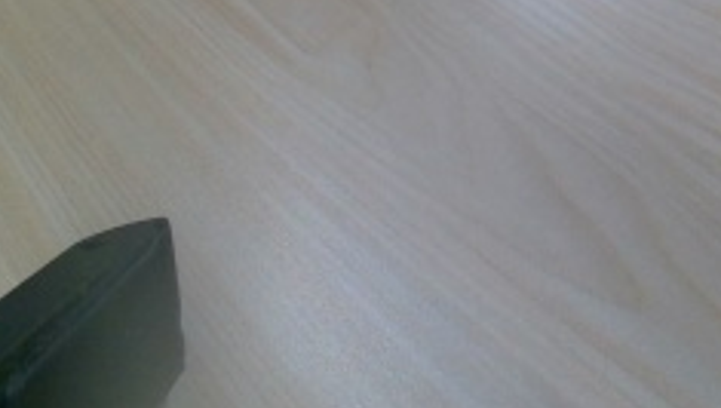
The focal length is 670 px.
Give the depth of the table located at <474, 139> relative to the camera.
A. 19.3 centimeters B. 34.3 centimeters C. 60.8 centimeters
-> A
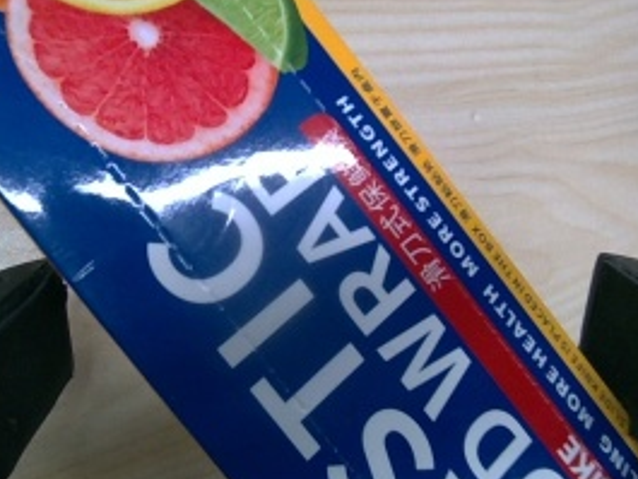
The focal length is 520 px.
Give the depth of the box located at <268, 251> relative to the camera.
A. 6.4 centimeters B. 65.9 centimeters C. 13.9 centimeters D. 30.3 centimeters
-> A
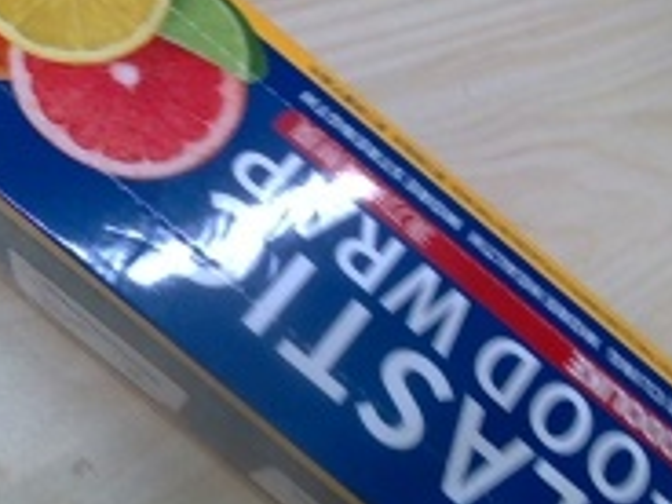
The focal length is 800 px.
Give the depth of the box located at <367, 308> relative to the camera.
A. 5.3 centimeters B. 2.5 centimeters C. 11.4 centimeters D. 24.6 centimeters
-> C
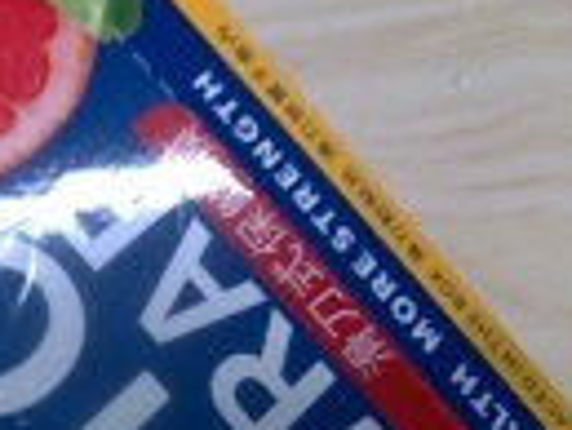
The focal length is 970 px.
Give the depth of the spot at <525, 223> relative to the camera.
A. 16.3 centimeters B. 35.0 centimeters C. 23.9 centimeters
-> A
